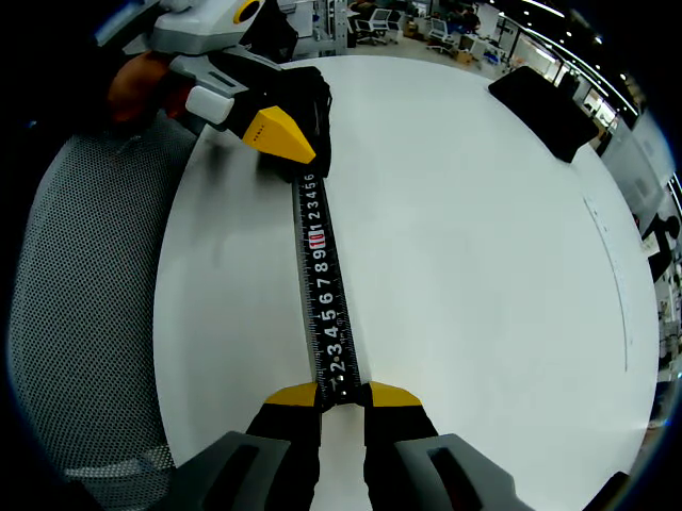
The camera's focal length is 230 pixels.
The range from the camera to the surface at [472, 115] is 23 centimetres.
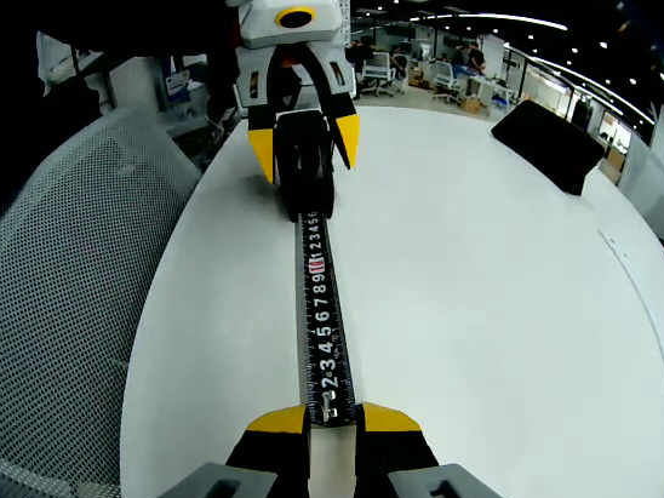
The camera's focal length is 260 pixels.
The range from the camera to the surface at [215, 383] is 13 centimetres.
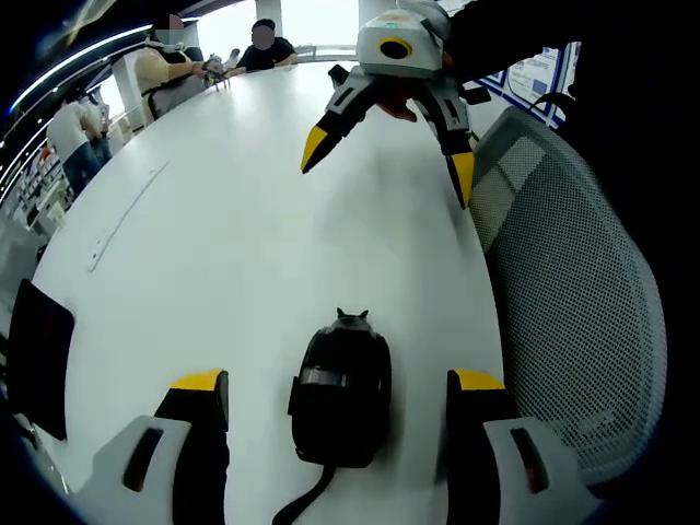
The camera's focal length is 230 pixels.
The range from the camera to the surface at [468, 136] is 16 centimetres.
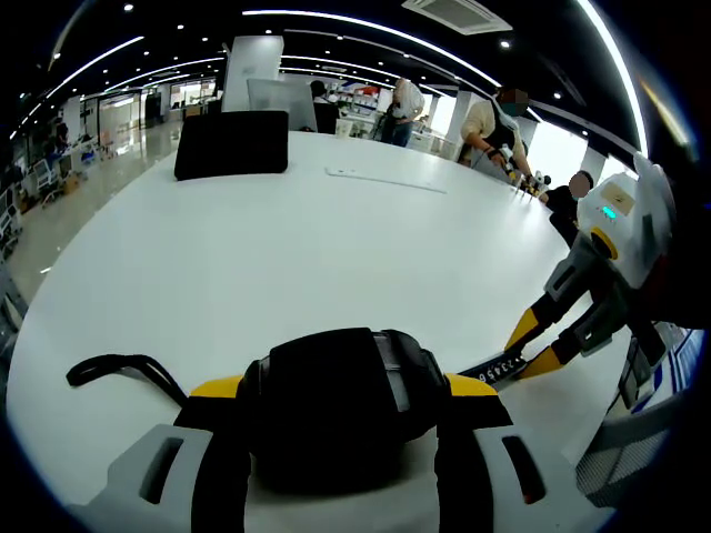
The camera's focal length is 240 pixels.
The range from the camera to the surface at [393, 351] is 7 centimetres.
